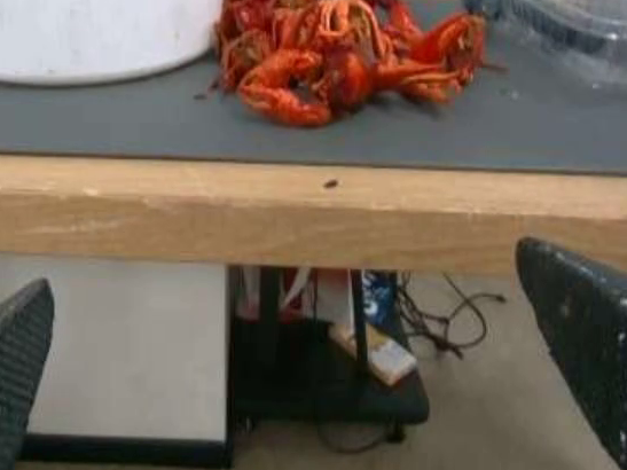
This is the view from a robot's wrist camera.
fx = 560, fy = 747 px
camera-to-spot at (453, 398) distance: 137.3 centimetres
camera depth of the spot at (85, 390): 104.5 centimetres
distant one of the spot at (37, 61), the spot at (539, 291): the spot at (37, 61)
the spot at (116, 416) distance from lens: 107.2 centimetres
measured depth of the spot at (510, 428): 132.1 centimetres
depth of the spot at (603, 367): 9.8 centimetres
